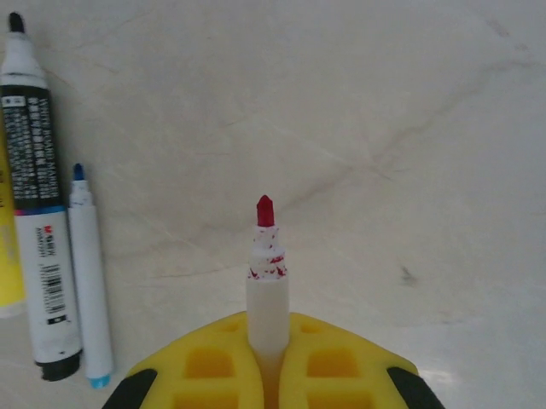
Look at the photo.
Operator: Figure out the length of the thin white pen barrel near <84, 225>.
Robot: 67 millimeters.
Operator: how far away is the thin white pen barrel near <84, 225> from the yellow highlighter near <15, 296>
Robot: 35 millimeters.
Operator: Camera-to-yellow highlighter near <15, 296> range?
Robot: 121 millimeters.
